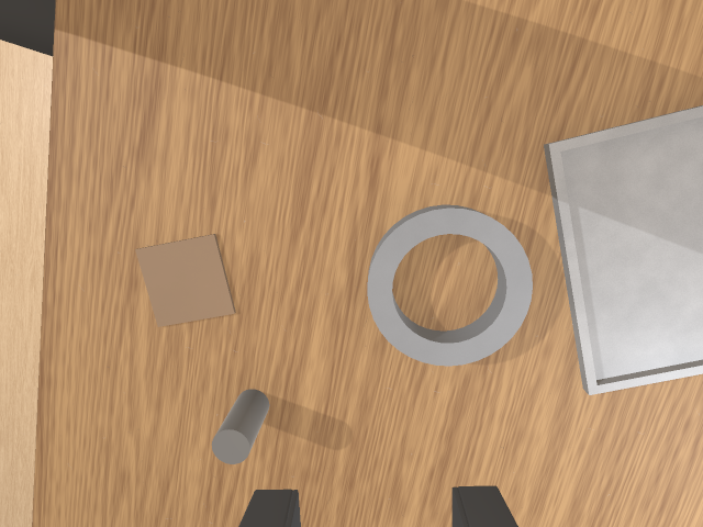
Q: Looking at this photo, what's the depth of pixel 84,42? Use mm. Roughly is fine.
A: 317
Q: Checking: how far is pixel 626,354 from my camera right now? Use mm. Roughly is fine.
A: 339
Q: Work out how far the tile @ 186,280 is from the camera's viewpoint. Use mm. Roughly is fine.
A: 346
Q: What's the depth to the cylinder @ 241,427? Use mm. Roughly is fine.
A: 315
